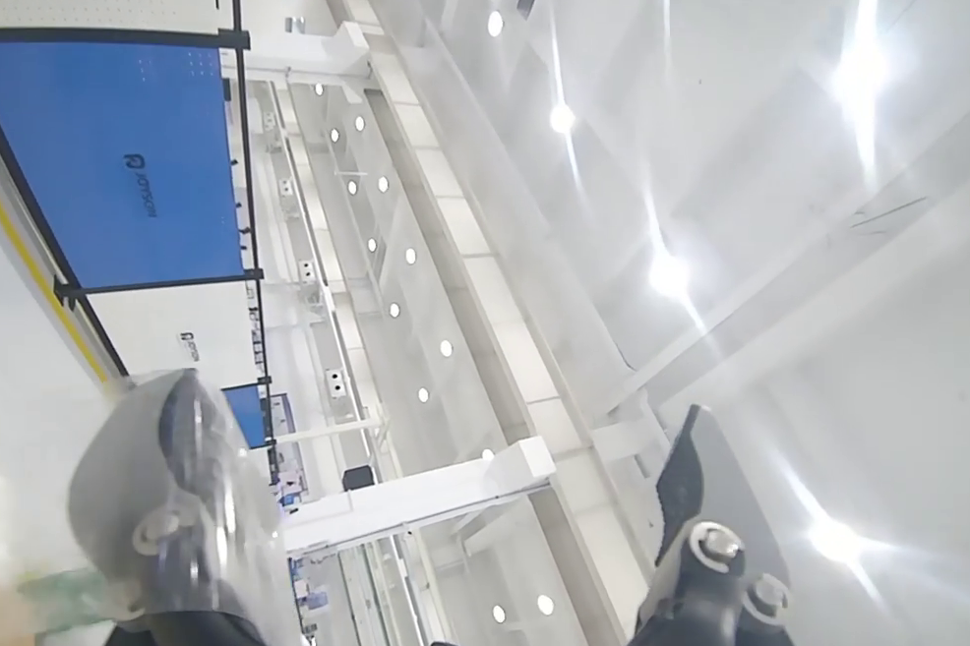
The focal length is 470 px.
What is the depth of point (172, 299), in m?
2.980
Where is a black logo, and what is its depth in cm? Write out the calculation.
Pixel: (134, 161)
Opposite edges: (132, 154), (148, 216)
Apparent span = sqrt((148 - 132)^2 + (216 - 154)^2) = 64 px
Actual span: about 31.6 cm
Depth = focal length * actual span / apparent span = 470 * 31.6 / 64 = 232.1 cm
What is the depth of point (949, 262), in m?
3.163
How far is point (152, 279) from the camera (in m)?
2.795
